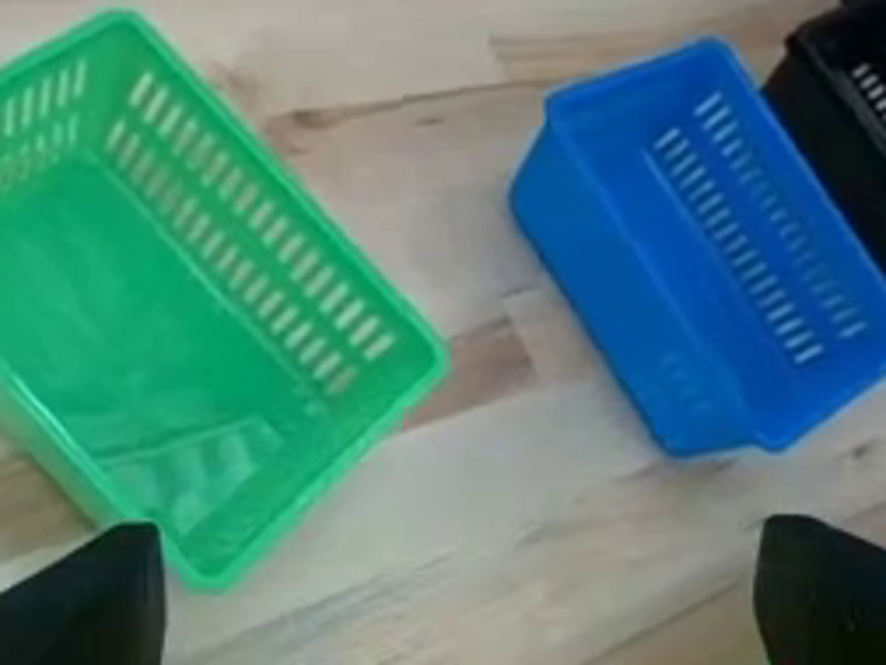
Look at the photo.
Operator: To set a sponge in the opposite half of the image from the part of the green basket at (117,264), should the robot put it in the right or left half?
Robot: right
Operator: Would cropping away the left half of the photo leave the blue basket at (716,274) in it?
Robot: yes
